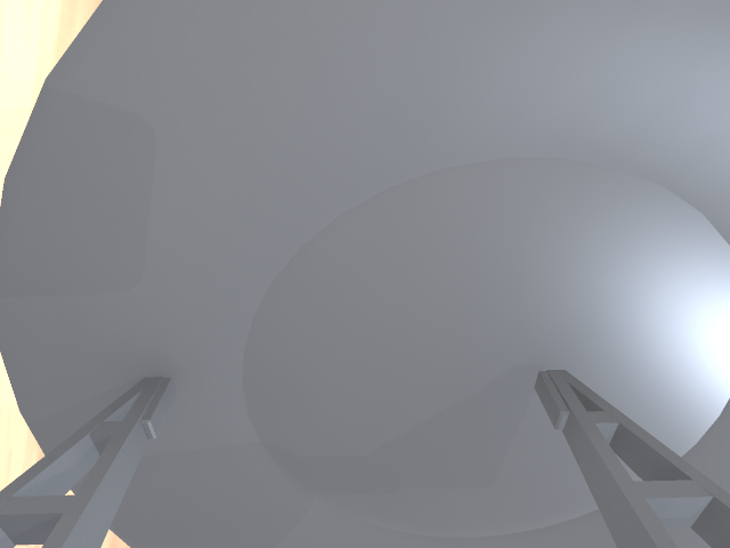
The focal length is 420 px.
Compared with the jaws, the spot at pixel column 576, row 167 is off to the right.
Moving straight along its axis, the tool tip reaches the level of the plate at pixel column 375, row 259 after 0.8 centimeters.
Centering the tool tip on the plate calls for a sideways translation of 0.5 centimeters to the right.
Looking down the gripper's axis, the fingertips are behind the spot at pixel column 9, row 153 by 1.5 centimeters.
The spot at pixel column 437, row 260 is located 3.9 centimeters from the end effector's fingertips.
